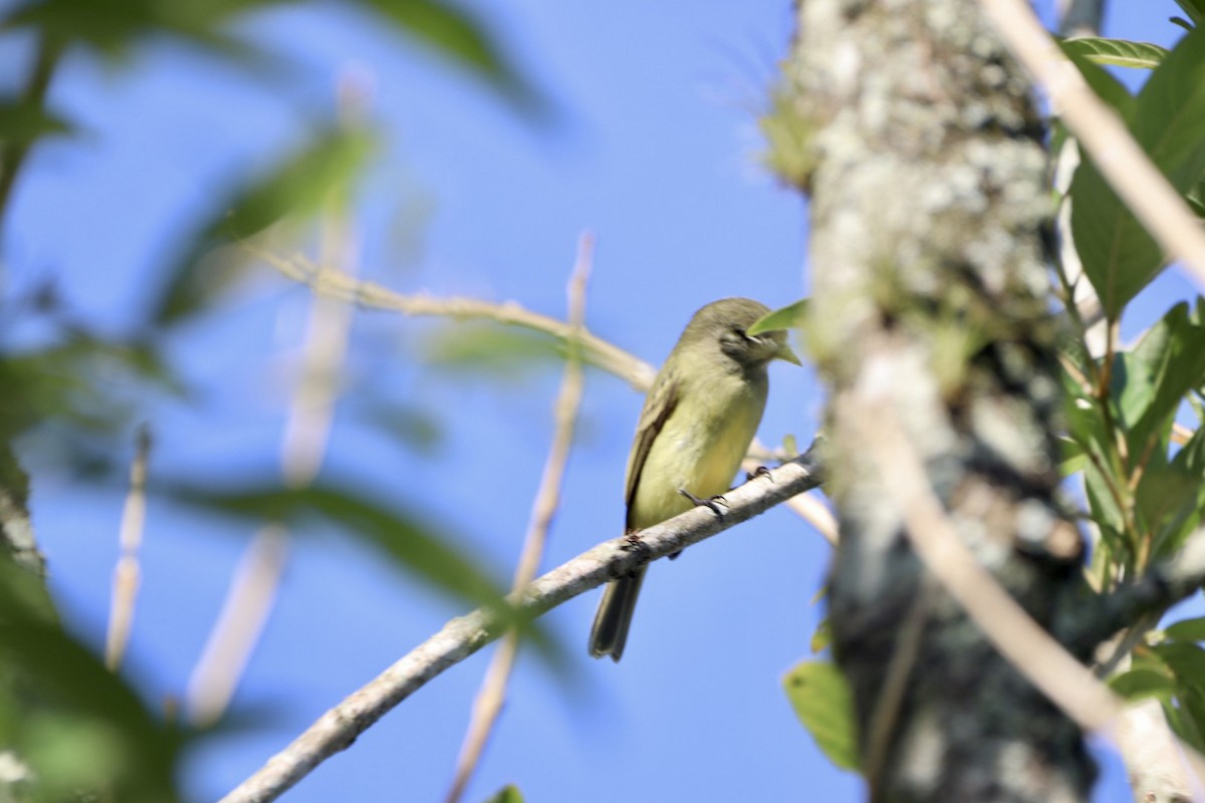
Query: Estimate the camera's range to the green leaf at pixel (260,212).
Result: 18.9 inches
Query: Estimate the camera's range to point (1001,343).
Result: 22.9 inches
Query: Estimate the camera's range to the out-of-focus leaf at pixel (384,538).
Result: 18.7 inches
Query: Estimate the camera's range to the sunlit leaf at pixel (824,710).
Result: 27.6 inches
Query: Estimate the camera's range to point (33,417).
Result: 19.1 inches
Query: Estimate the camera's range to point (203,4).
Result: 18.5 inches
